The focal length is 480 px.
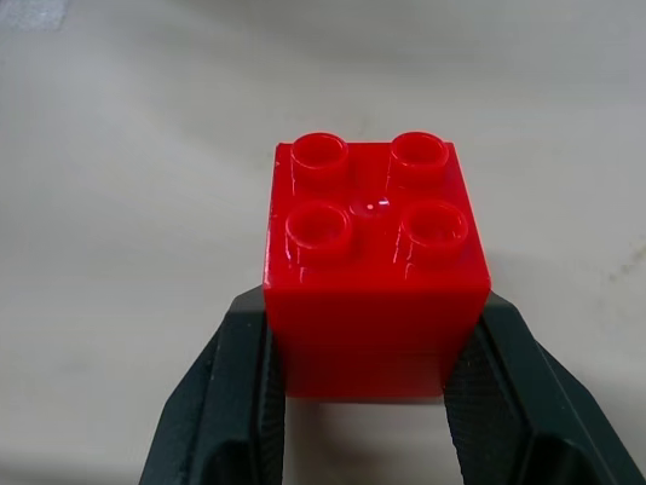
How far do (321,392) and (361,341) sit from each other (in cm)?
1.7

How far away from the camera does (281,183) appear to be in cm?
8.0

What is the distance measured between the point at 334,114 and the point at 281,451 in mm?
103

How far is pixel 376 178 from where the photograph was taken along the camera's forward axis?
0.081 metres

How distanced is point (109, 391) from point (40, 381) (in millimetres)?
16

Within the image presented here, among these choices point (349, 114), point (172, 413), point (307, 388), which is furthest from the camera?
point (349, 114)

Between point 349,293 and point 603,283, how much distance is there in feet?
0.261

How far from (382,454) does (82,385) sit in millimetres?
63

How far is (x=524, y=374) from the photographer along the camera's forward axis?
0.211ft

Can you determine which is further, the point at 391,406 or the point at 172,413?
the point at 391,406

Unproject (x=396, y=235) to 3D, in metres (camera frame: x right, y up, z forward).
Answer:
(0.011, 0.001, 0.072)

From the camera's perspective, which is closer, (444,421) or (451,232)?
(451,232)

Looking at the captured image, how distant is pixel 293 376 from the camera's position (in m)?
0.082

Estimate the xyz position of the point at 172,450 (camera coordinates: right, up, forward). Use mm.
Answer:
(-19, -26, 58)

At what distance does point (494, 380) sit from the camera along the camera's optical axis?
0.065 metres

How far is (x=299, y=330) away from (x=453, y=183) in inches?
1.36

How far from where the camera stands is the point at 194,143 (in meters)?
0.139

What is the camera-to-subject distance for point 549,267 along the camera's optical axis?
0.117 meters

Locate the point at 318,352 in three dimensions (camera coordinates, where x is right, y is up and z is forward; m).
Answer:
(-0.001, -0.018, 0.077)

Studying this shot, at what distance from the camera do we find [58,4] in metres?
0.184

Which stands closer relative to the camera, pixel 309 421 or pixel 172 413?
pixel 172 413

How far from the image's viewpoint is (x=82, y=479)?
0.290 ft

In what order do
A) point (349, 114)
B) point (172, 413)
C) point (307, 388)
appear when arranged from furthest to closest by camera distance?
point (349, 114) > point (307, 388) > point (172, 413)
